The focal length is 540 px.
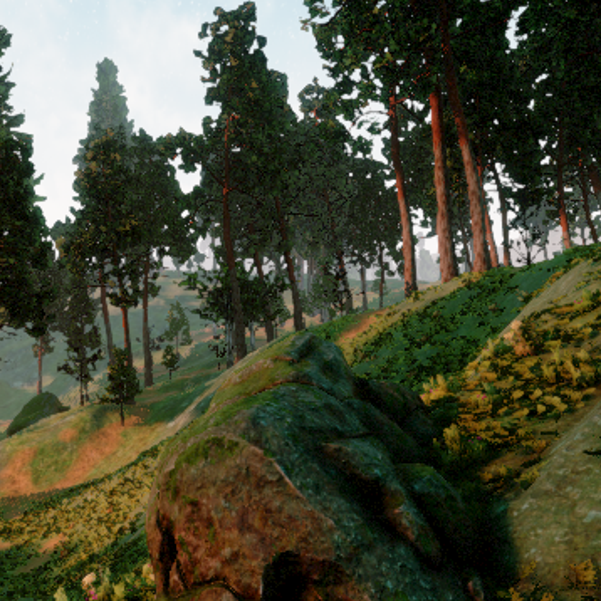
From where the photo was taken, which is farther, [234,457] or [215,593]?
[234,457]

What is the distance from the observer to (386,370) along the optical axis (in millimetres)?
25363

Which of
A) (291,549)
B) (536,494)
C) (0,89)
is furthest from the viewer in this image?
(0,89)

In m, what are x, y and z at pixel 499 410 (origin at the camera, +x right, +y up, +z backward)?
(2.86, -1.54, -8.70)

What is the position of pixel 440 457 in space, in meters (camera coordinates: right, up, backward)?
(1.72, -1.94, -7.53)

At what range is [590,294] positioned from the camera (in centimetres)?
1152

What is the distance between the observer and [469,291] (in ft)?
90.0

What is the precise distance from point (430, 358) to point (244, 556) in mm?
19943

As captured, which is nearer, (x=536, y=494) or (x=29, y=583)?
(x=536, y=494)

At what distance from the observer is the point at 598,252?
1479 centimetres

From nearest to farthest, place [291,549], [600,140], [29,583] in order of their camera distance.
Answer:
[291,549] < [29,583] < [600,140]

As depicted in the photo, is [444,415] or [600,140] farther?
[600,140]

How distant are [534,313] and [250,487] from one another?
1176cm

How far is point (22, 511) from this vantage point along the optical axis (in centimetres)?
3323

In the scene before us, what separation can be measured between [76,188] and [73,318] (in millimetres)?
27357

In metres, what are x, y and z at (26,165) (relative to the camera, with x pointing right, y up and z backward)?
(-18.84, 9.26, -33.75)

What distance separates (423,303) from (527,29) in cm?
1676

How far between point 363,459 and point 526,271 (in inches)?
851

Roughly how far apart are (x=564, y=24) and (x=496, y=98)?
874 cm

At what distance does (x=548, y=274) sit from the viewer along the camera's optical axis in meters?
22.2

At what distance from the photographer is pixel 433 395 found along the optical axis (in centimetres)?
1176

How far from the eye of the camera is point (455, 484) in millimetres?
7037

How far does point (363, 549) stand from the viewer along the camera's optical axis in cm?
478
